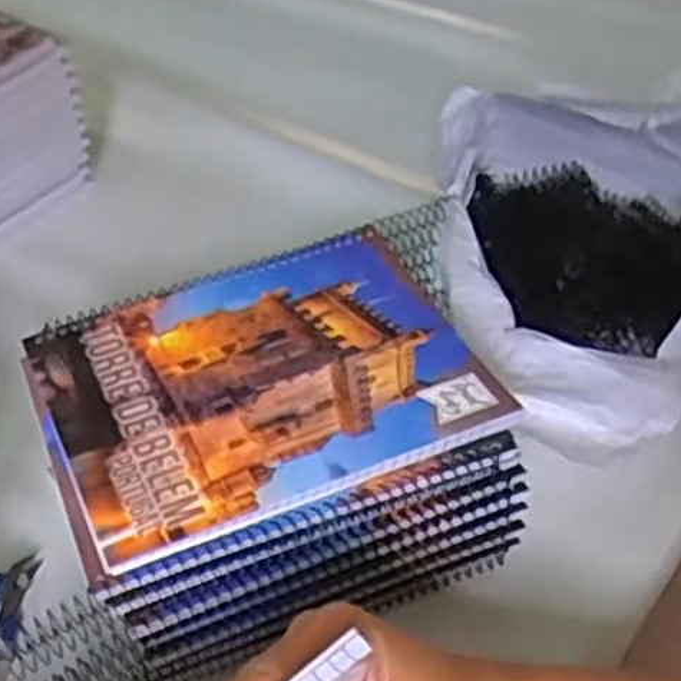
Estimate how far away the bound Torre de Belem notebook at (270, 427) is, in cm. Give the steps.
Edges: (52, 468), (448, 319)
Real size: about 20.1 cm
Size in the image = sqrt((448 - 52)^2 + (468 - 319)^2) = 423 px
Focal length: about 900 px
Distance from the camera = focal length * real size / size in the image = 900 * 20.1 / 423 = 42.8 cm
